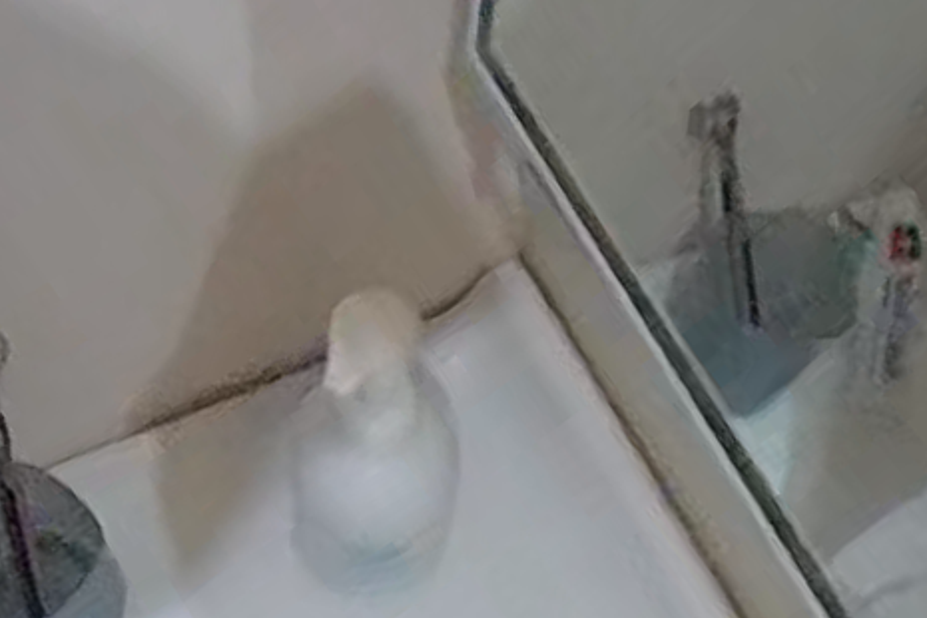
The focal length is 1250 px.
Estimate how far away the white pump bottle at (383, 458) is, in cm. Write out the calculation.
Opposite edges: (373, 288), (373, 591)
Actual size ≈ 14.1 cm
Size in pixels = 591 - 288 = 303 px
Depth = focal length · actual size / size in pixels = 1250 · 14.1 / 303 = 58.2 cm
